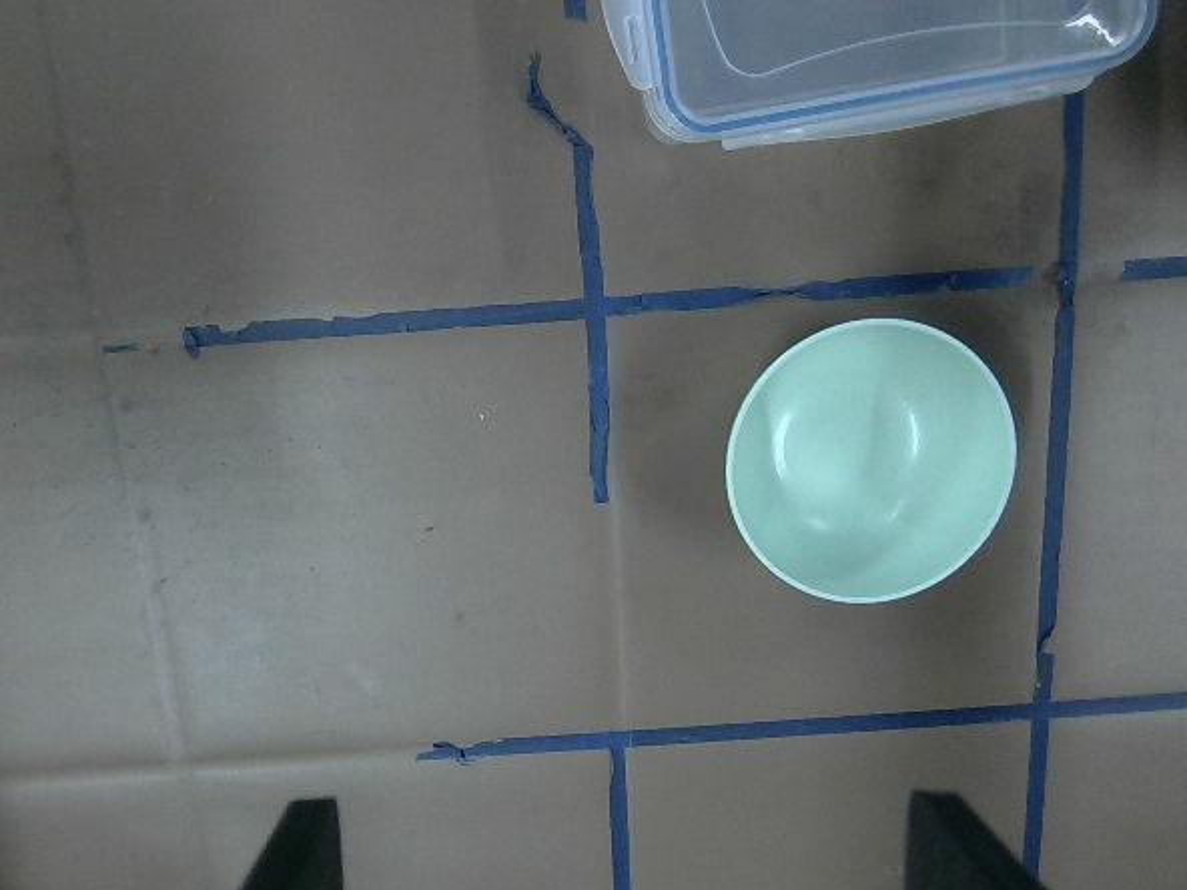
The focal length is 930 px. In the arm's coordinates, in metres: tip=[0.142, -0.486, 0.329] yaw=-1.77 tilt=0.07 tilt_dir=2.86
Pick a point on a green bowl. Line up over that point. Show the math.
Green bowl: pixel (873, 446)
Spot straight below the gripper: (577, 487)
Gap right in the picture ≈ 0.153 m
Gap up in the picture ≈ 0.020 m
Picture right, in the arm's axes = (cos(yaw), sin(yaw)) = (cos(-1.77), sin(-1.77)) = (-0.198, -0.980)
Picture up, in the arm's axes = (-sin(yaw), cos(yaw)) = (0.980, -0.198)
Move = gap right * picture right + gap up * picture up = 0.153 * (-0.198, -0.980) + 0.020 * (0.980, -0.198) = (-0.011, -0.154) m
Target = tip + move = (0.142, -0.486) + (-0.011, -0.154) = (0.131, -0.640) m
Distance to move = sqrt((-0.011)^2 + (-0.154)^2) = 0.154 m
Lined up before the move (within 0.02 m)? 0.154 >= 0.02, so no
